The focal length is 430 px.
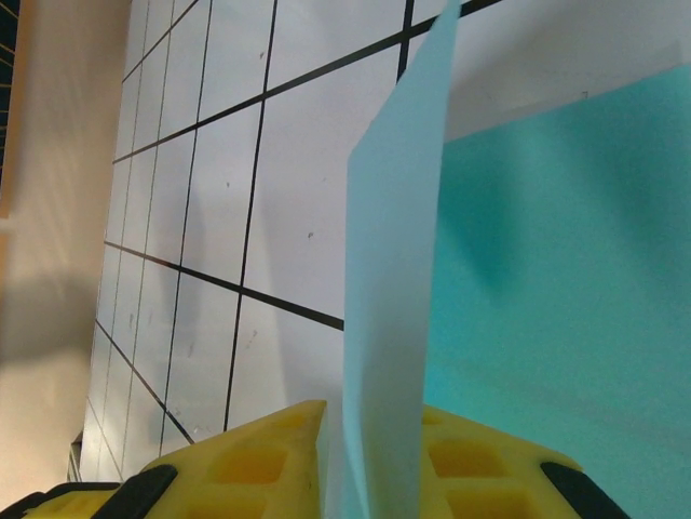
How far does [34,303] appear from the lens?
569mm

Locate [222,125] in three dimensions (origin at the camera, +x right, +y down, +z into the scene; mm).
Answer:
(-74, -84, 258)

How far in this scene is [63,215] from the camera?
1.899ft

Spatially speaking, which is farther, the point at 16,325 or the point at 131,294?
the point at 16,325

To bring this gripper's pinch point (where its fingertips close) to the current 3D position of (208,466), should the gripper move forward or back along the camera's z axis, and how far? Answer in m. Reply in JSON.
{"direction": "back", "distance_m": 0.028}

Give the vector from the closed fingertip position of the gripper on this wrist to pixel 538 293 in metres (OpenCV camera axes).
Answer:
(0.043, -0.028, 0.006)

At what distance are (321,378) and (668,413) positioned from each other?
0.109 metres

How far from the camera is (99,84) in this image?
0.588 metres

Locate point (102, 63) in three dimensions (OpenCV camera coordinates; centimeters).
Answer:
(-33.8, -27.9, 58.7)

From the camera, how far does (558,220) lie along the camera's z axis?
96mm

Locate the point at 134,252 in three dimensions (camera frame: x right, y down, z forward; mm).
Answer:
(-202, -11, 406)

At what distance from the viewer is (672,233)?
8.0cm

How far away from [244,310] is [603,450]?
166 mm

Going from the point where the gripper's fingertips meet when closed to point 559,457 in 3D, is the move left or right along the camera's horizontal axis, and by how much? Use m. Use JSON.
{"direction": "right", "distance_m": 0.031}

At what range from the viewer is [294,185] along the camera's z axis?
18.7cm

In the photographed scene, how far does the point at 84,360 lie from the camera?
611 millimetres

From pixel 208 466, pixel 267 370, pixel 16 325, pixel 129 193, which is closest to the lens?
pixel 208 466

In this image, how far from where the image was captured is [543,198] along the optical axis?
3.92 inches

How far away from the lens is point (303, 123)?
0.186 metres

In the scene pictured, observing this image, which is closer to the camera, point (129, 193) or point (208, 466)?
point (208, 466)

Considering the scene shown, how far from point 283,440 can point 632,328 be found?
7.0cm

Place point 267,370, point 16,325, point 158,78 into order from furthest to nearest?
point 16,325
point 158,78
point 267,370

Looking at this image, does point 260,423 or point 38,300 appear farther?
point 38,300

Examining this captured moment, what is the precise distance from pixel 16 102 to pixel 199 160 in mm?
431

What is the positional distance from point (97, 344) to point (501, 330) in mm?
545

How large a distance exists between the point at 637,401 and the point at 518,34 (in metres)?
0.090

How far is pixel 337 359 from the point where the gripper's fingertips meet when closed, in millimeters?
61
